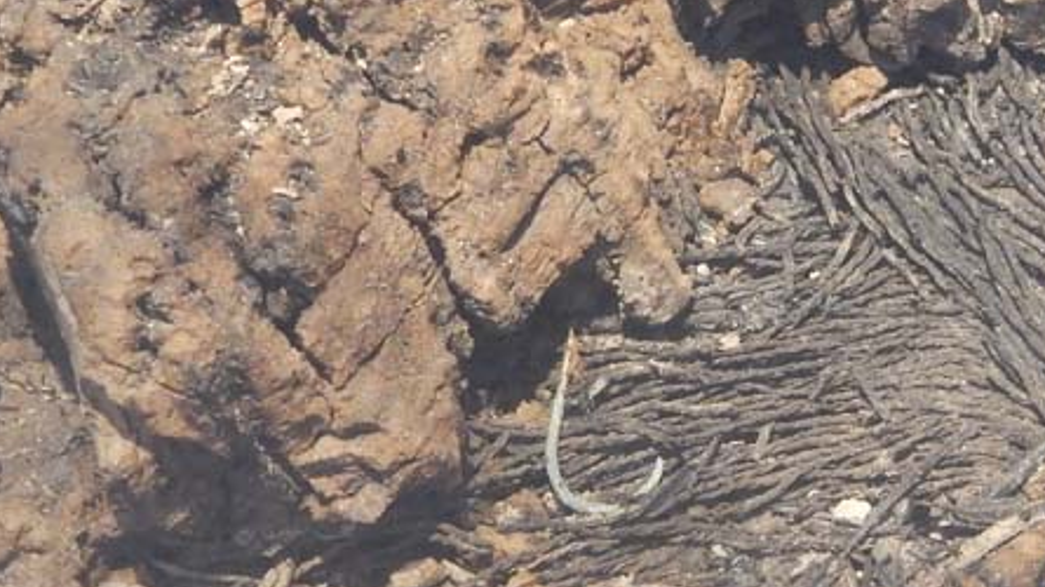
**Question:** Please tell me the depth of the thin curved twig at (555, 454) as seen from the camera. [centimetres]
**Answer:** By my estimate, the thin curved twig at (555, 454) is 69.2 cm from the camera.

